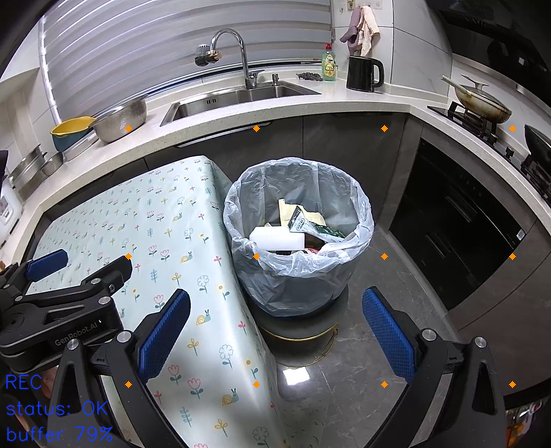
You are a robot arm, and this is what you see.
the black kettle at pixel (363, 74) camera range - 0.669 m
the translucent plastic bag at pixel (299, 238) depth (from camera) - 0.380 m
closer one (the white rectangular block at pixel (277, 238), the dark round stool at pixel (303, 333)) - The white rectangular block
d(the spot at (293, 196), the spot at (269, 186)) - 0.066 m
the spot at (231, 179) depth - 0.688 m
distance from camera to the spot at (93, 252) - 0.309 m
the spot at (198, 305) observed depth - 0.236 m
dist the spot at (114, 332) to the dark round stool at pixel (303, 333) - 0.484 m
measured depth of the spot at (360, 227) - 0.293 m
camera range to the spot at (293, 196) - 0.485 m
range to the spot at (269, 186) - 0.449 m
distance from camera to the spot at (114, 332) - 0.077 m
